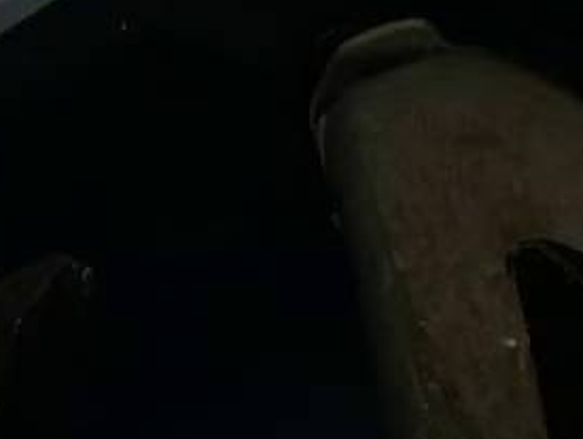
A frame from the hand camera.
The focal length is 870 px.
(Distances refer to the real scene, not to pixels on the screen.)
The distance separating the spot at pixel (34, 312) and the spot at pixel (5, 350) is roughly 9 mm.
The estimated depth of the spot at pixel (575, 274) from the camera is 99 mm.
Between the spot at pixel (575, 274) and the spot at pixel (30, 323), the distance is 59 mm.
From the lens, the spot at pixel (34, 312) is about 90 mm away.
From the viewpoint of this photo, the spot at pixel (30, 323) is 88 mm away.
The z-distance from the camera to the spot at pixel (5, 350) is 82 mm.
